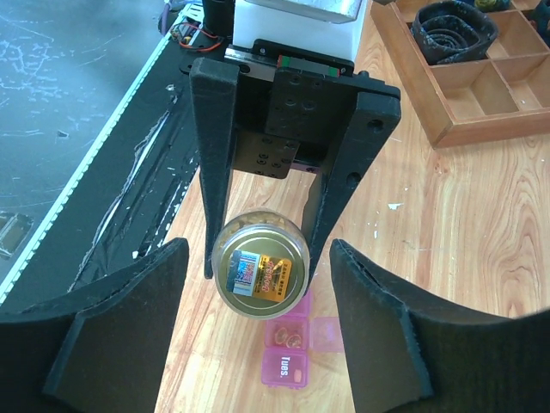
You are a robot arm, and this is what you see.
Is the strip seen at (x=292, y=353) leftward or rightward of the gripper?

right

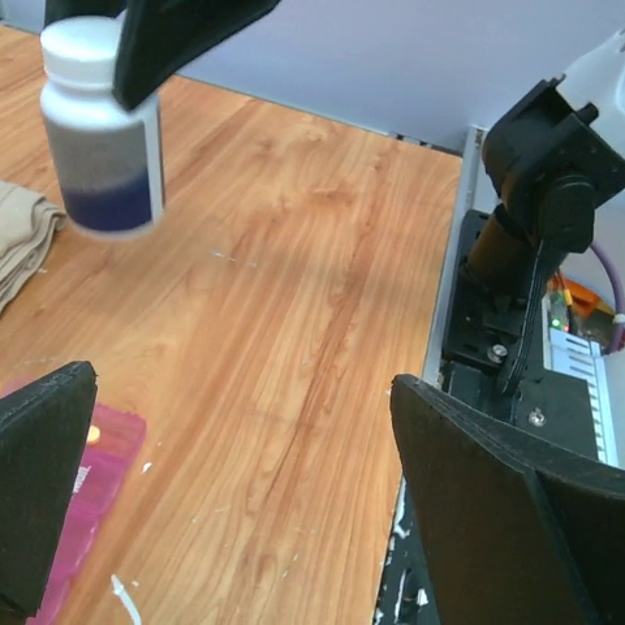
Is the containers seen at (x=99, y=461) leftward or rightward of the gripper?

left

